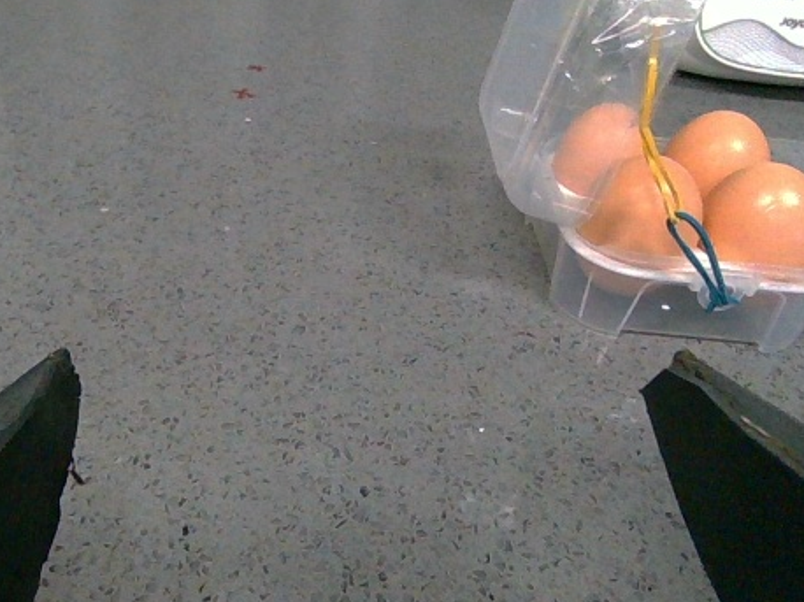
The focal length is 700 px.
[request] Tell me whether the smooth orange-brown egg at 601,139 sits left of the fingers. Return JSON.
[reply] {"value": false}
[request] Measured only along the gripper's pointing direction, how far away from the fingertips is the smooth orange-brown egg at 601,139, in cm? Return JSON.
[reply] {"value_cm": 13.3}
